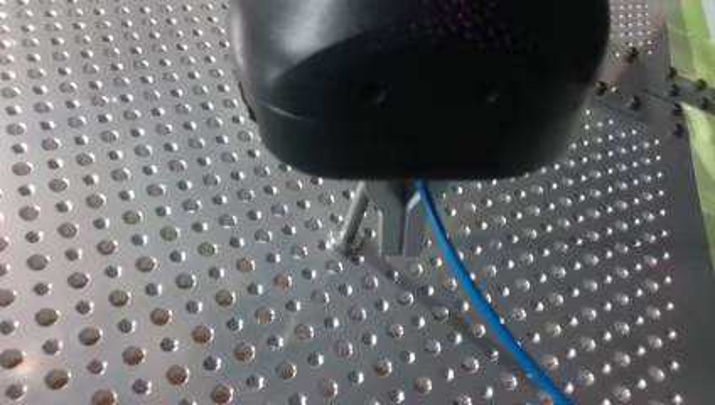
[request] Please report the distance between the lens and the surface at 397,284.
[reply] 269 millimetres
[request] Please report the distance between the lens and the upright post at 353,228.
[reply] 265 millimetres
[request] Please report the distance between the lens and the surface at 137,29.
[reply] 337 millimetres
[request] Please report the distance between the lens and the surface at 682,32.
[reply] 541 millimetres
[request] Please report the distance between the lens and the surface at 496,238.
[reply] 305 millimetres
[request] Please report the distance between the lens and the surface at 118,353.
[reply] 215 millimetres
